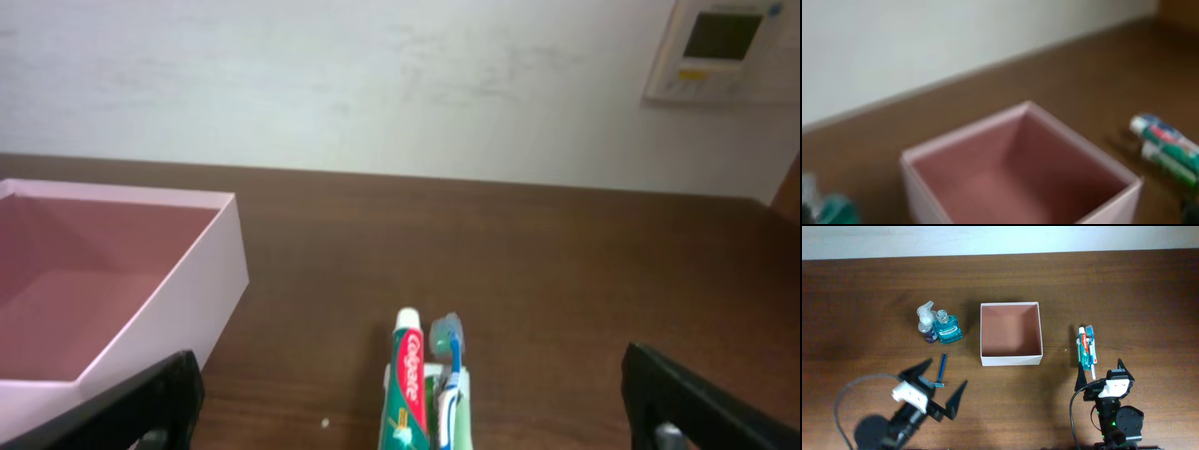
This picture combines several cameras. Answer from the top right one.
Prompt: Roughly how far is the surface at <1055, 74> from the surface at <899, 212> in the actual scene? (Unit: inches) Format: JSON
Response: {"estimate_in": 17.8}

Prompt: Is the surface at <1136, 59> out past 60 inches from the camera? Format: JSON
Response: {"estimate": false}

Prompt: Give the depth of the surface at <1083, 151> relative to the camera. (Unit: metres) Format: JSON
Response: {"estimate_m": 0.449}

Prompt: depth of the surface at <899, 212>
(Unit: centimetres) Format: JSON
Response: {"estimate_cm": 48.9}

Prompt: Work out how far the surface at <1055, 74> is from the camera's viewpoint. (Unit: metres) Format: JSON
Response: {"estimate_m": 0.799}

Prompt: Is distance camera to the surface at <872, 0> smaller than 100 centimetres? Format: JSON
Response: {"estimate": true}

